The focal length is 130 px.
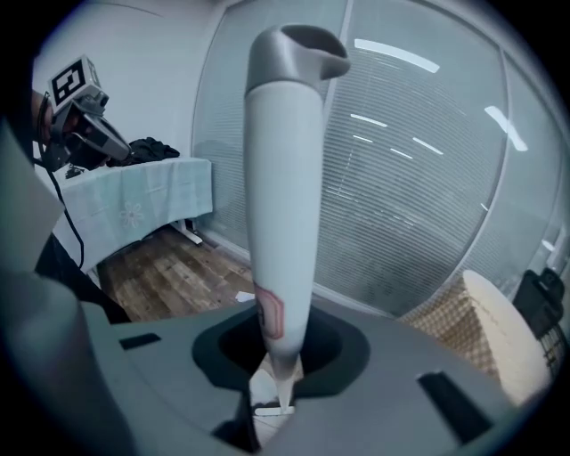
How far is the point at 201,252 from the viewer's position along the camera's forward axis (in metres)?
1.083

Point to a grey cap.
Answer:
[278, 61]

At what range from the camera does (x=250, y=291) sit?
89.3cm

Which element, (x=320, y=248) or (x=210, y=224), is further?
(x=210, y=224)

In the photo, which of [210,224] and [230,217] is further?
[210,224]

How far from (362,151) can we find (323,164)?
0.671 feet

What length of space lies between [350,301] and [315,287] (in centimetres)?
29.7

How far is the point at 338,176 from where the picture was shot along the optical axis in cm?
65.0

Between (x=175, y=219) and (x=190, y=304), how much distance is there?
1.939 ft

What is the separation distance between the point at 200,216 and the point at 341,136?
136.7 cm

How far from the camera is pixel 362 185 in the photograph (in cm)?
62.0

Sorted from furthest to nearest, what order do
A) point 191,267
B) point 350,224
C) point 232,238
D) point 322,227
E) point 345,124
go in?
point 232,238, point 191,267, point 322,227, point 350,224, point 345,124

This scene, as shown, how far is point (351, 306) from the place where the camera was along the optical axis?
35.10 inches

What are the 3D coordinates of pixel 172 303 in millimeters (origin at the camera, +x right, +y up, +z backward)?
(-730, -473, -643)

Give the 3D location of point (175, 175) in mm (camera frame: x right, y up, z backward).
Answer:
(-719, 347, -689)

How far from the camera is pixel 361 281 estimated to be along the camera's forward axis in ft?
2.713

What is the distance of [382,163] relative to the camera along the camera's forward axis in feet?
1.762

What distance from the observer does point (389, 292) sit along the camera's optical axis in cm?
76.0
